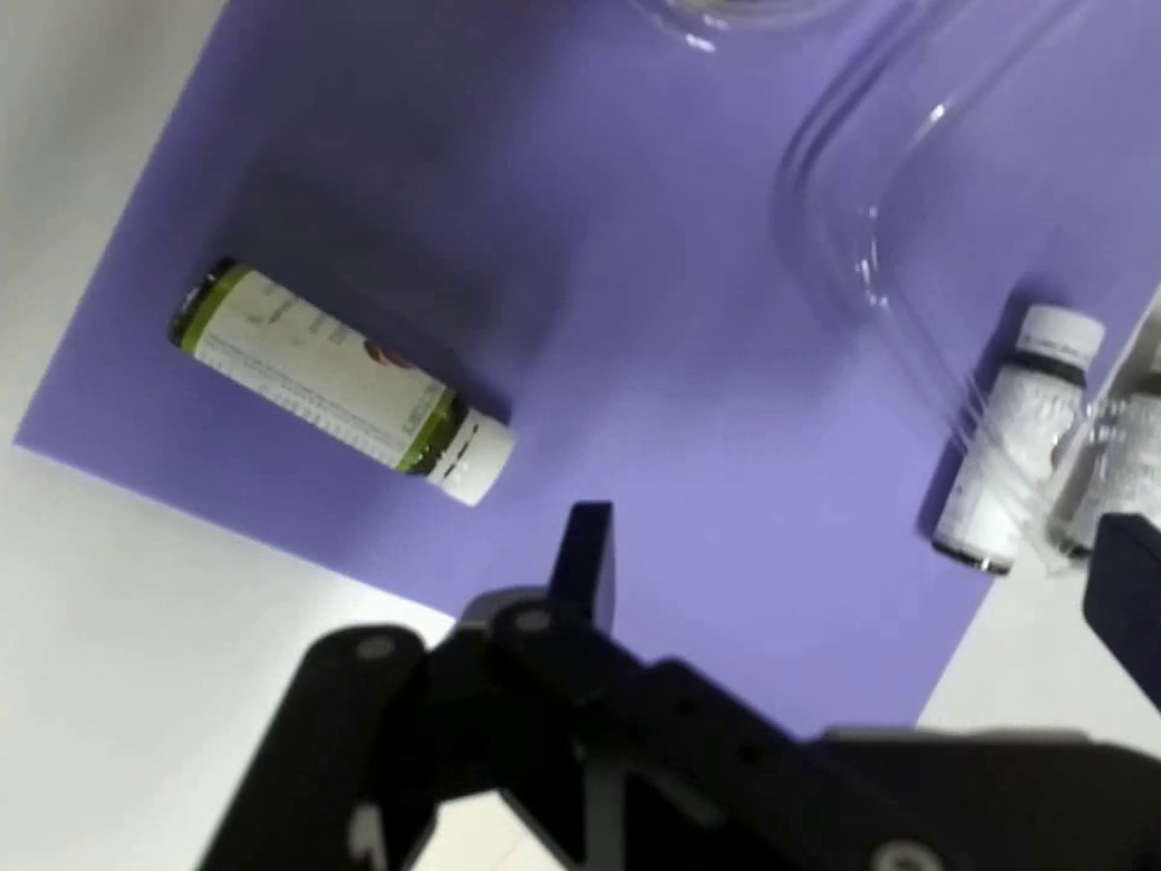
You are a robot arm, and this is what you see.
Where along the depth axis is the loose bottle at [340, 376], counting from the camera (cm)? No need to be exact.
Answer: 20 cm or so.
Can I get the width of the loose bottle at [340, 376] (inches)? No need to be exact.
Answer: The loose bottle at [340, 376]: about 1 in.
